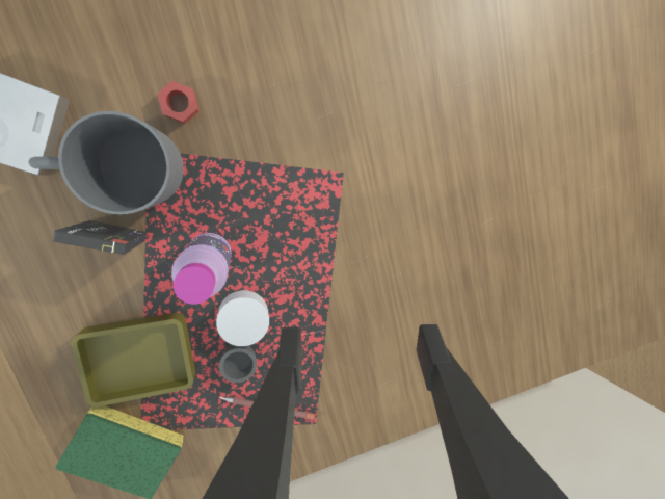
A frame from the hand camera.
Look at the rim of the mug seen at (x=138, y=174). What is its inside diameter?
Roughly 0.076 meters.
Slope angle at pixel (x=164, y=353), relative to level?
Roughly 0 degrees.
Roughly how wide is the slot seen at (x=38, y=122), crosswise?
Roughly 0.006 meters.
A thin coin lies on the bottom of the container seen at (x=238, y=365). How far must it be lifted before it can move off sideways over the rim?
Roughly 0.017 meters.
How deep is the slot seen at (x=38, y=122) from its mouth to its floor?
Roughly 0.004 meters.
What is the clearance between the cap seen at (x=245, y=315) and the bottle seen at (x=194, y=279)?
Roughly 0.028 meters.
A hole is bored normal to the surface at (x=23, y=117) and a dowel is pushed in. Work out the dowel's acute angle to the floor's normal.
Roughly 0 degrees.
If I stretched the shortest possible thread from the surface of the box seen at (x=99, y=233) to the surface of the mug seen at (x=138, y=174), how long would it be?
Roughly 0.024 meters.
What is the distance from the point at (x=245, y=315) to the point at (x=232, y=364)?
Roughly 0.073 meters.
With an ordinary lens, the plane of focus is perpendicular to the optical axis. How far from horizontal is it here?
Roughly 17 degrees.
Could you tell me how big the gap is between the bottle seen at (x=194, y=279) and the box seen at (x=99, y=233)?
Roughly 0.042 meters.
